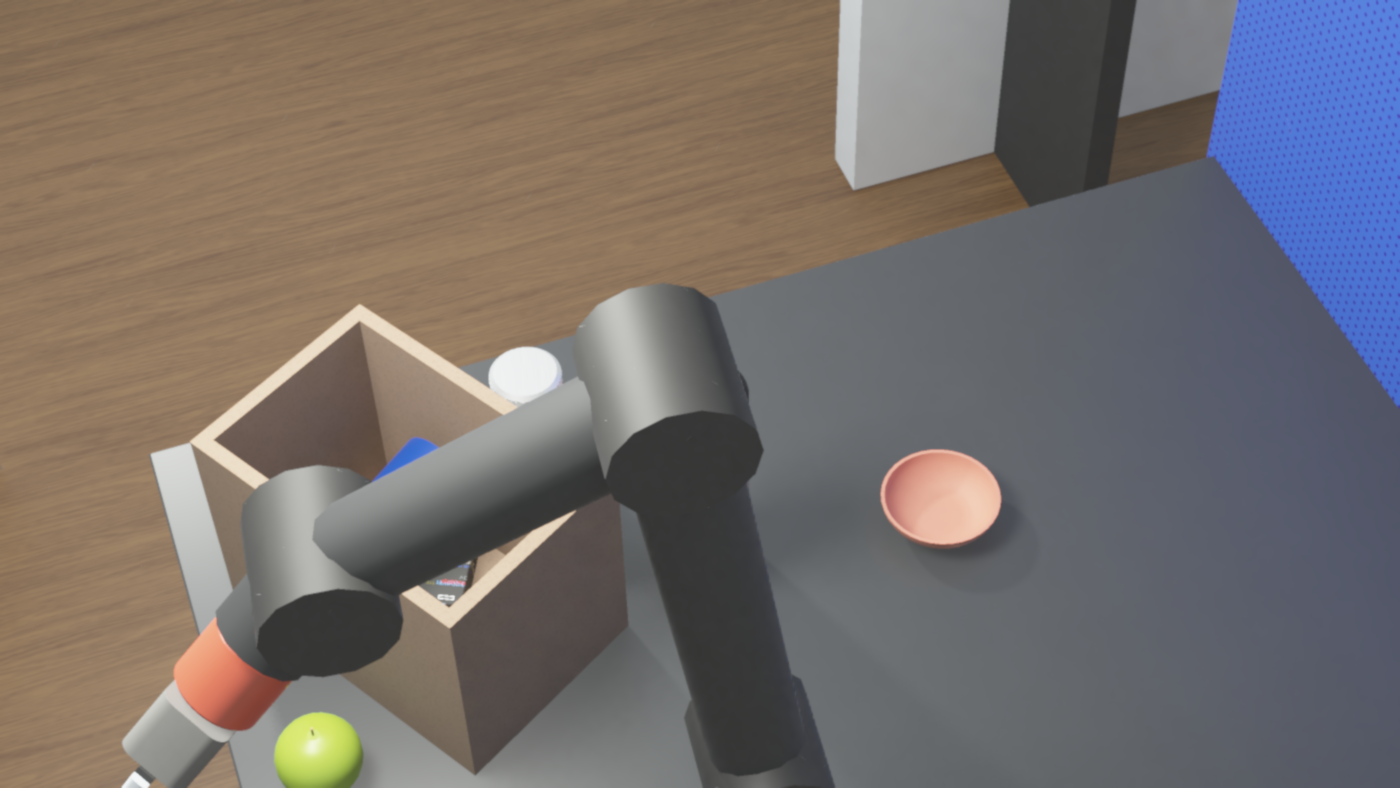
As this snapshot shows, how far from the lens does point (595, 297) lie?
365.1cm

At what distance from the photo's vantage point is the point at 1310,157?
2.288m

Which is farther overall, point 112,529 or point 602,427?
point 112,529

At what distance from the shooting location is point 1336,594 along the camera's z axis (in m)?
2.119

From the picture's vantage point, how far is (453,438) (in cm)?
208.0

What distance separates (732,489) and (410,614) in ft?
1.657

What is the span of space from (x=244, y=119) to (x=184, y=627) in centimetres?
102.6

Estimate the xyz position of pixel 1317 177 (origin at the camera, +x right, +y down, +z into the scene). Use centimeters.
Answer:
(59.8, -21.0, 228.6)

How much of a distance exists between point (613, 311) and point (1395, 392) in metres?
1.076

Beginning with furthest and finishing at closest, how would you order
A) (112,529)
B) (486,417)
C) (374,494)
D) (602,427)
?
1. (112,529)
2. (486,417)
3. (374,494)
4. (602,427)

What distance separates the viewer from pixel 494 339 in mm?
3598

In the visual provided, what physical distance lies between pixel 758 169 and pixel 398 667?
1976 mm

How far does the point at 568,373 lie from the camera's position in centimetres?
230.6

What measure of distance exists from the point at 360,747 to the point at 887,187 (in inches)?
78.94

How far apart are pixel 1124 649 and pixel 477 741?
575 millimetres

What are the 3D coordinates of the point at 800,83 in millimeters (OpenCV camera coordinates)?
(169, -521, 3960)

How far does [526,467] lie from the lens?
1.476 m

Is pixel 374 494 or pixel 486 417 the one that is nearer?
pixel 374 494

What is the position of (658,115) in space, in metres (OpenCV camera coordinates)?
(-0.069, -0.462, 3.915)

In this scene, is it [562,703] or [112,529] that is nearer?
[562,703]

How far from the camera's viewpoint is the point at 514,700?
200.1 cm

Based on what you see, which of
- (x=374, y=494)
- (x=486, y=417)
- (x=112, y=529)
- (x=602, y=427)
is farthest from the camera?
(x=112, y=529)

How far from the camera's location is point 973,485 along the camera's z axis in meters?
2.191
